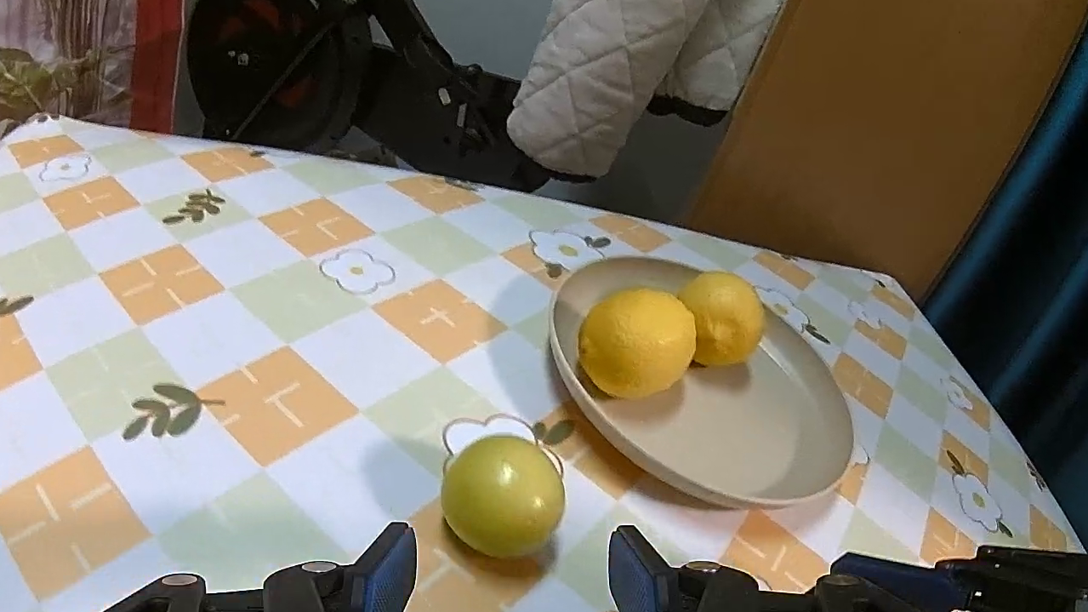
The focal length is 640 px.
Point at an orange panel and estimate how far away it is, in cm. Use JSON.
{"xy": [909, 26], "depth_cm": 48.6}
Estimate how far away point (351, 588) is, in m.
0.110
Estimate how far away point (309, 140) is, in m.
1.179
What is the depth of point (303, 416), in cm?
27.6
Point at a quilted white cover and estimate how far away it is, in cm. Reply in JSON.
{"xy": [654, 1], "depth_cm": 67.0}
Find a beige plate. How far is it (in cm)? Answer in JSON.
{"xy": [748, 443], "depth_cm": 34.2}
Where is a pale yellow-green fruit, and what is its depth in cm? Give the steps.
Location: (503, 494)
Opposite edges: (441, 497), (565, 497)
Size in the image = 565 − 441 = 124 px
Physical size ≈ 4.7 cm
Distance = focal length × physical size ÷ size in the image = 640 × 4.7 ÷ 124 = 24.3 cm
